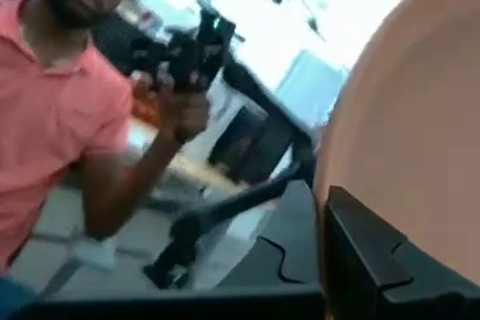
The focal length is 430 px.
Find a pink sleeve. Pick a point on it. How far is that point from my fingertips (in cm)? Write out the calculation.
Where the fingertips would meet: pixel (327, 206), depth ≈ 10.9 cm
Pink sleeve: pixel (109, 143), depth ≈ 78.5 cm
Forward = object depth − fingertip depth = 78.5 − 10.9 = 67.6 cm
Right of the fingertips ≈ -33.9 cm
Down from the fingertips ≈ 0.0 cm
Total distance = √(forward² + right² + down²) = √(67.6² + (-33.9)² + 0.0²) = 75.6 cm
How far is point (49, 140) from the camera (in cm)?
72.5
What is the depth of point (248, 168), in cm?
193.8
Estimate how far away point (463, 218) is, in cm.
13.5
